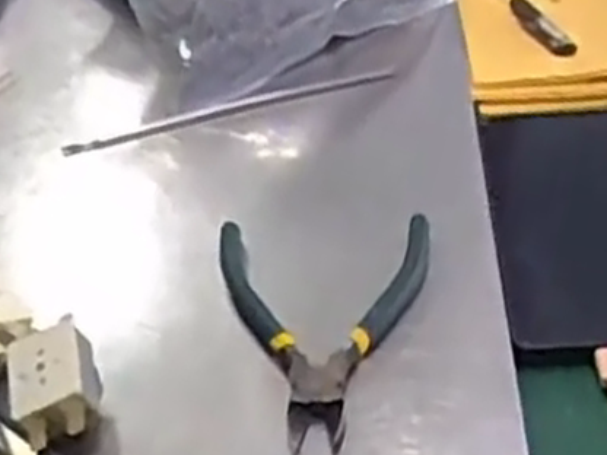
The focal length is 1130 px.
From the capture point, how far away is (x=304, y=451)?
40.3 centimetres

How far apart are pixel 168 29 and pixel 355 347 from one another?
0.234m

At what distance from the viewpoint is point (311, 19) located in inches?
23.70

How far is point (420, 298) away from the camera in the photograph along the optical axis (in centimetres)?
45.9

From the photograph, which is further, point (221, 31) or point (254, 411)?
point (221, 31)

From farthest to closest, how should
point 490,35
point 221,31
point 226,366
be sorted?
point 490,35
point 221,31
point 226,366

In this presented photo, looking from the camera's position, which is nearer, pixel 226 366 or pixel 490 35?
pixel 226 366

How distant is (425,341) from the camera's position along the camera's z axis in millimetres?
442

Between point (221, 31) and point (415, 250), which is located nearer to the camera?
point (415, 250)

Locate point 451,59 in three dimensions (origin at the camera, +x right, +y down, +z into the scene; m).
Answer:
(0.087, -0.099, 0.657)

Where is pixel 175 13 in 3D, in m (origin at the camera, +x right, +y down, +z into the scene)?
(-0.066, -0.111, 0.590)

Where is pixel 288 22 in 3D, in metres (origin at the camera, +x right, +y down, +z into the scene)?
(-0.008, -0.107, 0.589)

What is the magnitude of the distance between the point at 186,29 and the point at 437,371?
9.91 inches

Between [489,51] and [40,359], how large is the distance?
0.385 metres

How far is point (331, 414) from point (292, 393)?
1.7 centimetres

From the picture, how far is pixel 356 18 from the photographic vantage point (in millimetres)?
616

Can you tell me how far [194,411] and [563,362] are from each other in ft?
0.493

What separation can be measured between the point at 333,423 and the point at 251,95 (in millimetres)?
228

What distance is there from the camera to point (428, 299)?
458 millimetres

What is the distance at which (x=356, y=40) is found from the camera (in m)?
0.619

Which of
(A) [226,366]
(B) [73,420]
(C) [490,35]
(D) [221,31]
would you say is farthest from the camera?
(C) [490,35]

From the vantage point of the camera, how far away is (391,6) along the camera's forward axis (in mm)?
636

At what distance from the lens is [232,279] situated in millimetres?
467
